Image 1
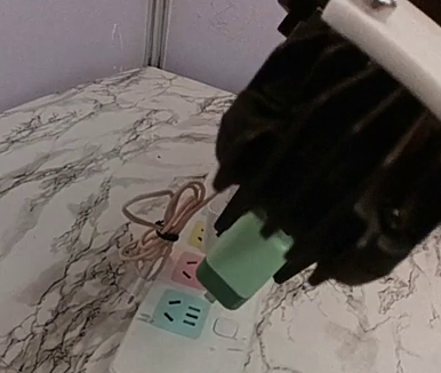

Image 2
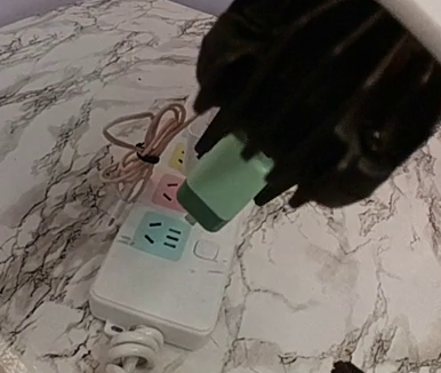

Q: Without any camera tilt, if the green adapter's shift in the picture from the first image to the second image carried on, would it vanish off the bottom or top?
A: top
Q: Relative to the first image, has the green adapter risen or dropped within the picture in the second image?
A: risen
